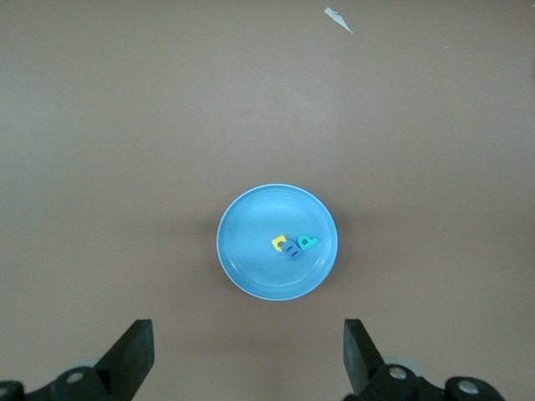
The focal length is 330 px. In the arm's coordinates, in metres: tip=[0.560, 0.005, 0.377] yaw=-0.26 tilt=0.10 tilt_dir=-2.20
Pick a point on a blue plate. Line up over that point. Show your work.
Blue plate: pixel (272, 210)
Where the gripper would land: (272, 199)
Error right in the image ~ -0.001 m
Error up in the image ~ -0.019 m
Image right, in the arm's axes = (cos(yaw), sin(yaw)) = (cos(-0.26), sin(-0.26)) = (0.966, -0.257)
Image up, in the arm's axes = (-sin(yaw), cos(yaw)) = (0.257, 0.966)
Move = error right * image right + error up * image up = -0.001 * (0.966, -0.257) + (-0.019) * (0.257, 0.966) = (-0.006, -0.018) m
Target = tip + move = (0.560, 0.005) + (-0.006, -0.018) = (0.554, -0.013) m
Length of the move = sqrt((-0.006)**2 + (-0.018)**2) = 0.019 m
Lined up before moving (within 0.02 m)? 0.019 < 0.02, so yes
